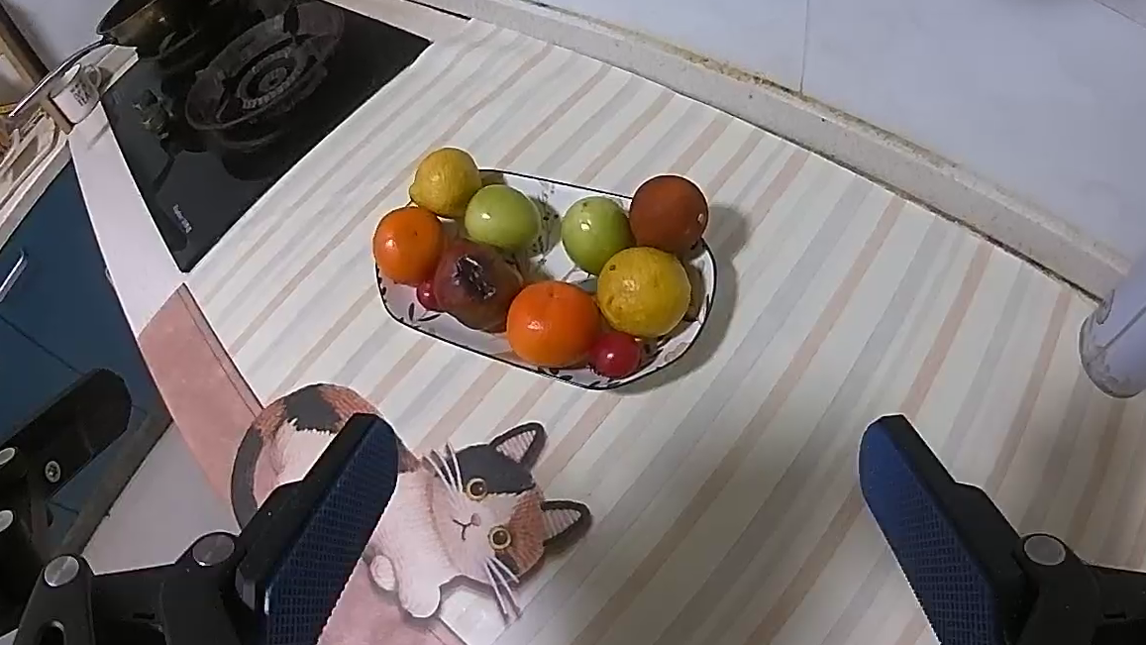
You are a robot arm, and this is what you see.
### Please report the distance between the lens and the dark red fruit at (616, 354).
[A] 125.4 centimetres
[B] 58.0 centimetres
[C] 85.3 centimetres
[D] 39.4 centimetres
D

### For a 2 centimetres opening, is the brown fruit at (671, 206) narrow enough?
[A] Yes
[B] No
B

